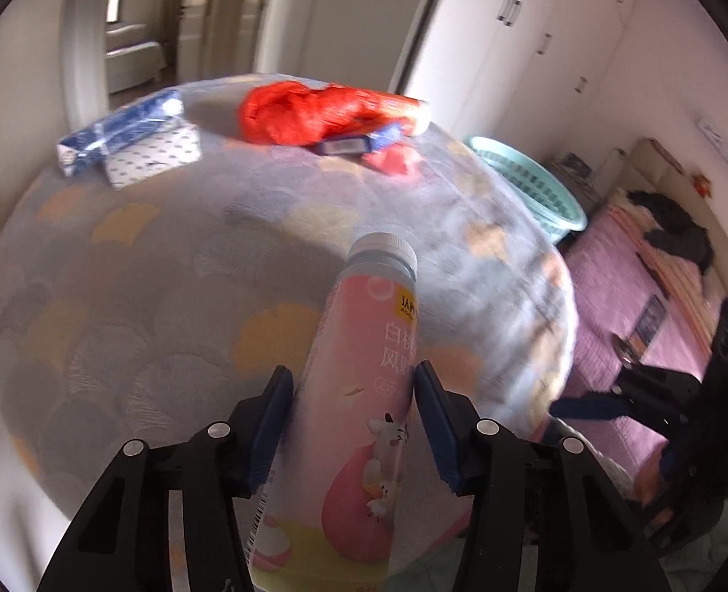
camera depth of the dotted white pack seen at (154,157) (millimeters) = 185
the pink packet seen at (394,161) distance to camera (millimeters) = 251
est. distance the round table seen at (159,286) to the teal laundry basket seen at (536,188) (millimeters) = 676
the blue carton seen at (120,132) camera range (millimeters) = 171
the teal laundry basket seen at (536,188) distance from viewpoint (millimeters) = 548
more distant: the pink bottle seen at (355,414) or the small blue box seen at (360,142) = small blue box
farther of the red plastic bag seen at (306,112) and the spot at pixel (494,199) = spot at pixel (494,199)
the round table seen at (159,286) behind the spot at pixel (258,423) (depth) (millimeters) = 64
